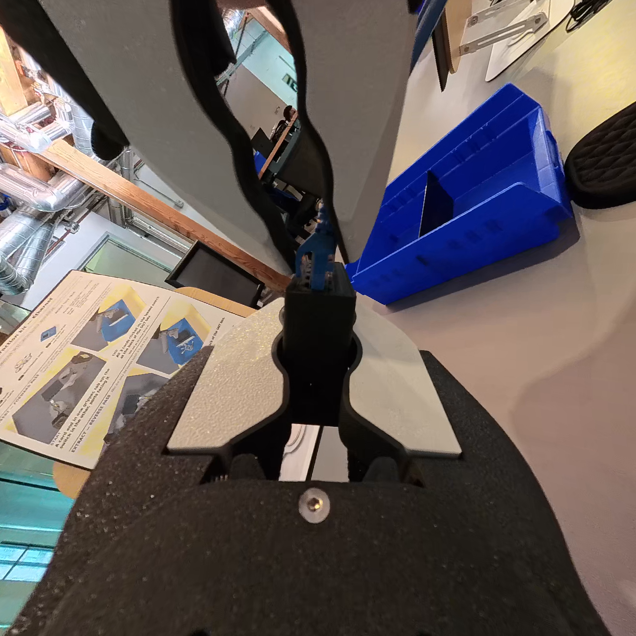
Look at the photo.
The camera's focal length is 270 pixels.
By my estimate, the switch seen at (320,323) is 0.089 metres from the camera.
The spot at pixel (151,358) lies at roughly 0.432 metres from the camera.
Straight-line distance, the spot at pixel (179,332) to the switch seen at (320,323): 0.442 metres.
The range from the camera to the spot at pixel (567,271) is 0.277 metres.
For the spot at pixel (437,431) versus the spot at pixel (179,332), closer to the camera is the spot at pixel (437,431).
The spot at pixel (189,114) has a depth from the camera of 0.061 metres.
The spot at pixel (129,102) appears at a camera distance of 0.060 metres.
